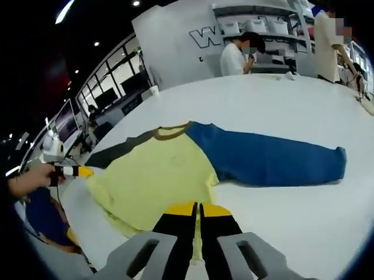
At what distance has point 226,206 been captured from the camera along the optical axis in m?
0.119

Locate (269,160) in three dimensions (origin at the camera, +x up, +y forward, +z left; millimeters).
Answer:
(-21, 143, -106)

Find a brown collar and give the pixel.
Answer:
(172,133)

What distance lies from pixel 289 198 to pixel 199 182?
115 mm

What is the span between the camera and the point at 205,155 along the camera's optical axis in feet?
0.571

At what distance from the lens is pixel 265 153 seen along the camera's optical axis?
0.152 metres

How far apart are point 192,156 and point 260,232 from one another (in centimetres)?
13.4

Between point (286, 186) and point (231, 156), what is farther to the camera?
point (231, 156)

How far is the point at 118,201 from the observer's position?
0.483 ft

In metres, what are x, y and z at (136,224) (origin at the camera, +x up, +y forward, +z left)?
(-0.099, 0.121, 0.070)

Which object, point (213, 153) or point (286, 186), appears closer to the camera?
point (286, 186)

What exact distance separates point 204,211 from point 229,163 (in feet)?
0.285

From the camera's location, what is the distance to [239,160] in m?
0.156

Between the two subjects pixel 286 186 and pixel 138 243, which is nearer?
pixel 138 243

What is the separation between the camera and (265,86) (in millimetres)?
290

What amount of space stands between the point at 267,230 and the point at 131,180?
0.637 feet

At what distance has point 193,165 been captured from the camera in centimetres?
16.7

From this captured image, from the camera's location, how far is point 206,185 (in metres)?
0.142
